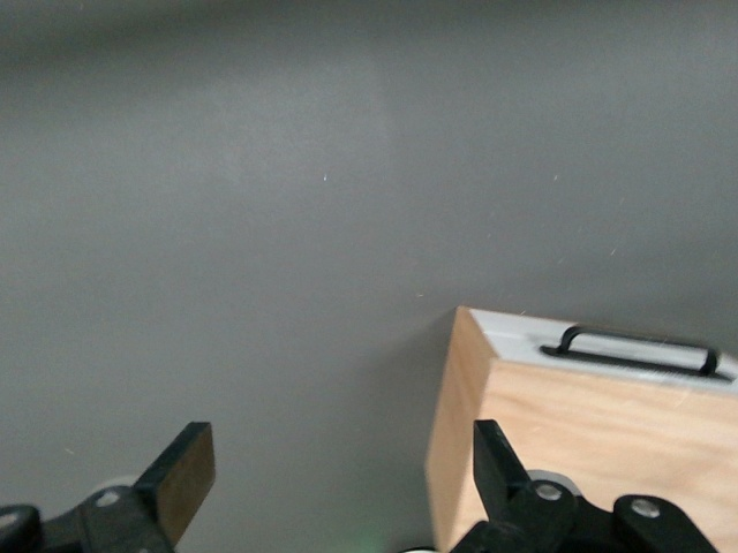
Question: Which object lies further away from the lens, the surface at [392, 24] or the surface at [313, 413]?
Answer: the surface at [313, 413]

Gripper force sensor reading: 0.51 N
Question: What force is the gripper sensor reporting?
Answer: The gripper sensor is reporting 0.51 N.

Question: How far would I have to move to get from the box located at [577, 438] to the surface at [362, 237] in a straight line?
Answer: 348 mm

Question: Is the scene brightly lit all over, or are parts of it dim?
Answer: Parts of it are dim, with the top of the picture darker than the middle.

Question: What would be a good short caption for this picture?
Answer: Gripper beside a wooden box

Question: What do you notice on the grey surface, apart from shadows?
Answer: It has a few small, pale specks scattered across it.

